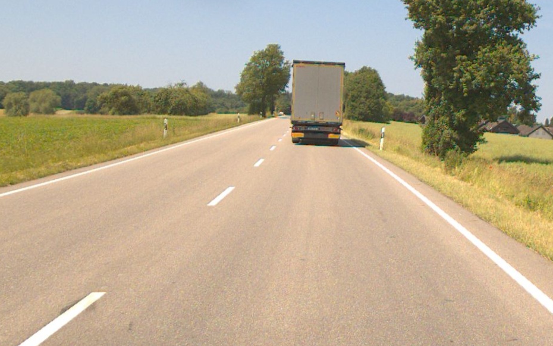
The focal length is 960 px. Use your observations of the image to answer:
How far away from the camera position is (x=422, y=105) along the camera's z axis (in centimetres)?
4610

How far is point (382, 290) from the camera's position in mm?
8594

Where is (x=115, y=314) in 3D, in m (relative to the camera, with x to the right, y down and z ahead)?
(-1.23, 1.04, 7.67)

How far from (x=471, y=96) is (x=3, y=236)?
32328mm

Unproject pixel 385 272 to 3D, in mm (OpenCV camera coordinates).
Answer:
(1083, 940, 9568)

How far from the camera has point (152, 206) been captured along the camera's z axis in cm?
1619

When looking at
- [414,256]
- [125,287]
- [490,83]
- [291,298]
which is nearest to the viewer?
[291,298]

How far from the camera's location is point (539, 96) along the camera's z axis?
1684 inches

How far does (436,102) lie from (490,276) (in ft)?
122

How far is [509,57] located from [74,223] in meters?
30.4

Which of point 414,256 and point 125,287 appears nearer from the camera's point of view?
point 125,287

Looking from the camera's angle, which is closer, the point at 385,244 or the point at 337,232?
the point at 385,244

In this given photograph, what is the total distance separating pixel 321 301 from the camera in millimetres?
8051

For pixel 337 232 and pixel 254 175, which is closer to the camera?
pixel 337 232

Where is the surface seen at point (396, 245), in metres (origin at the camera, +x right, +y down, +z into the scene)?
(1.44, 0.84, 11.54)

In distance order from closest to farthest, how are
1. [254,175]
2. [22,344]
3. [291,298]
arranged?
[22,344], [291,298], [254,175]

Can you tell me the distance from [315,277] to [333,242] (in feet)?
8.29

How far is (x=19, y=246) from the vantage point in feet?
37.4

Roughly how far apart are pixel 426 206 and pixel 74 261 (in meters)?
7.80

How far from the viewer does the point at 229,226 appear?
13.5m

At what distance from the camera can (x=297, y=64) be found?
153ft

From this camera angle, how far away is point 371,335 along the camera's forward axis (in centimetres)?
691

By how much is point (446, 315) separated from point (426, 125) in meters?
38.1
